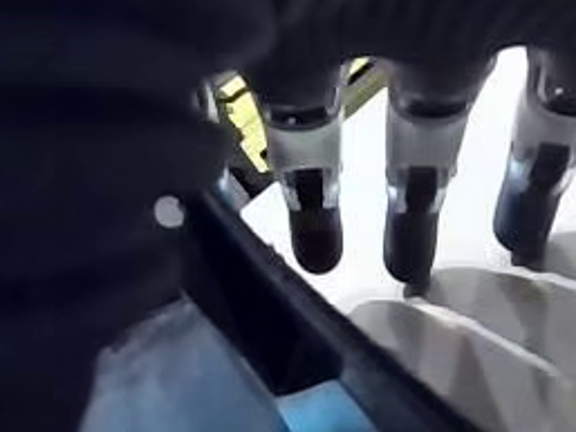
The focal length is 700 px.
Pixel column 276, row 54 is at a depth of 8.8 cm.
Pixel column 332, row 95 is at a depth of 12.1 cm.
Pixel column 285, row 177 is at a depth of 15.3 cm.
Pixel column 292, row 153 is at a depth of 14.4 cm.
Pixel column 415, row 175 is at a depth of 14.4 cm.
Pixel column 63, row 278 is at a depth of 6.1 cm.
